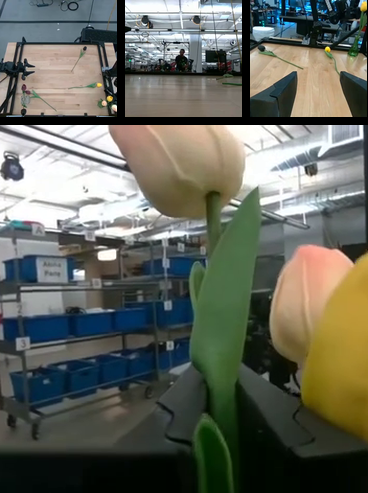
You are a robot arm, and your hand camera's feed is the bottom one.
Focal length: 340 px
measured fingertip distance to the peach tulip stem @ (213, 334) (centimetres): 2.2
